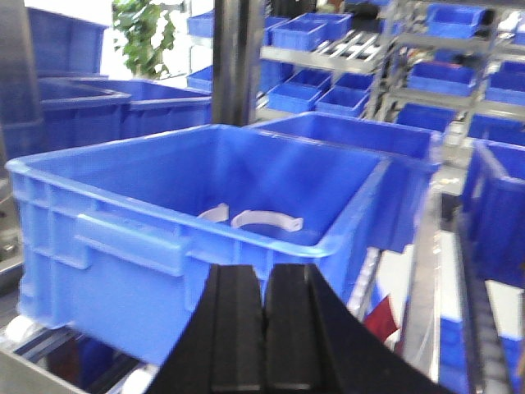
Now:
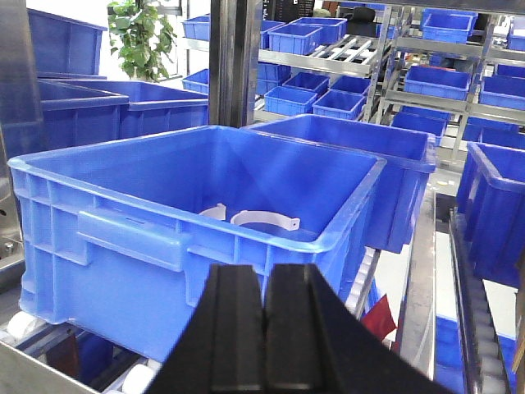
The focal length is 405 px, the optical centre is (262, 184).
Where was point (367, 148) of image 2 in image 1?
[370, 146]
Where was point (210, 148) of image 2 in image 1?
[212, 148]
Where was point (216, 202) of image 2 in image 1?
[219, 202]
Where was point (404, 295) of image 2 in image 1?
[406, 296]
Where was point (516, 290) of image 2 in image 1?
[521, 291]
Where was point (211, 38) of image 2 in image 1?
[214, 35]
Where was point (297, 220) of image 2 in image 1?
[300, 220]
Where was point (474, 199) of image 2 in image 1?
[479, 197]
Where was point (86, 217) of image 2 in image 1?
[85, 221]
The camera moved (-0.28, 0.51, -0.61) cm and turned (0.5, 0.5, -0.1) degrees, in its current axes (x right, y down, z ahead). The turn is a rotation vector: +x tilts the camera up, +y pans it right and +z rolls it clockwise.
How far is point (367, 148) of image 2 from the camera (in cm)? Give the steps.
Same point in image 1: (370, 146)
Lens distortion: small
Without the rotation = (370, 146) rotated by (-0.5, -0.5, 0.1) degrees = (366, 150)
Shift in y = 150 − 148 = 2 px, too small to triangulate
Depth ≈ 110.1 cm
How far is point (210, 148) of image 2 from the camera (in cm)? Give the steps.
Same point in image 1: (212, 148)
Lens distortion: small
Without the rotation = (212, 148) rotated by (-0.5, -0.5, 0.1) degrees = (209, 151)
Shift in y = 151 − 148 = 3 px, too small to triangulate
Depth ≈ 73.2 cm
